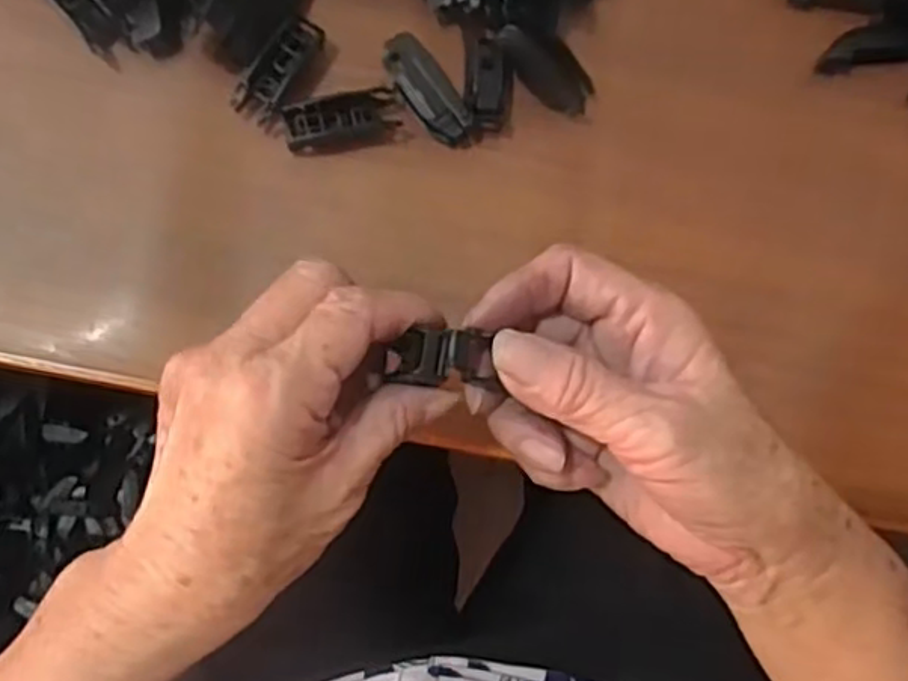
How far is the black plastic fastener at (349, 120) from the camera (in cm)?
38.2
